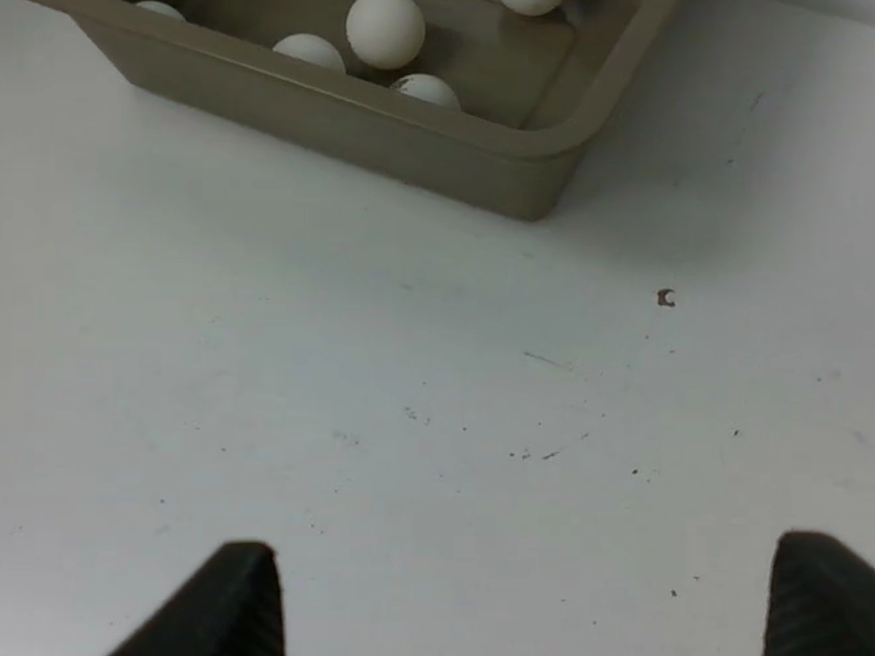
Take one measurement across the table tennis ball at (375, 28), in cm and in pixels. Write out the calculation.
True size ≈ 3.9 cm
Opposite edges: (346, 28), (425, 28)
Size in pixels = 425 - 346 = 79 px
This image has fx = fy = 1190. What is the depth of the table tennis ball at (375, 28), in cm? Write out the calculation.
Depth = focal length * true size / size in pixels = 1190 * 3.9 / 79 = 58.7 cm
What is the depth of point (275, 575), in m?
0.115
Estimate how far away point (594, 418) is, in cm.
50.5
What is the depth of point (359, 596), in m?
0.468
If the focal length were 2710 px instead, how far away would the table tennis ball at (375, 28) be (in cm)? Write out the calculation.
Depth = focal length * true size / size in pixels = 2710 * 3.9 / 79 = 133.8 cm
